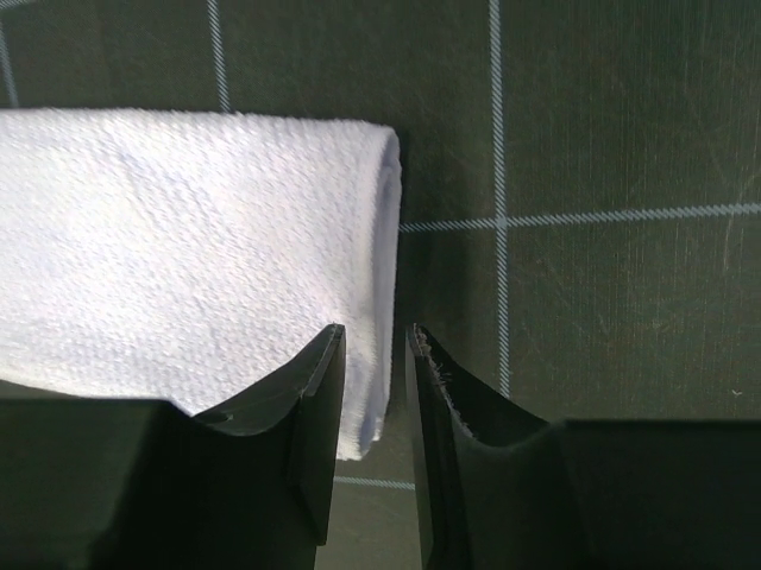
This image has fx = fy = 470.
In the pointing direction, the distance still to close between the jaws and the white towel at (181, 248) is 4.6cm.
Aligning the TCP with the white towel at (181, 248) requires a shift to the left.
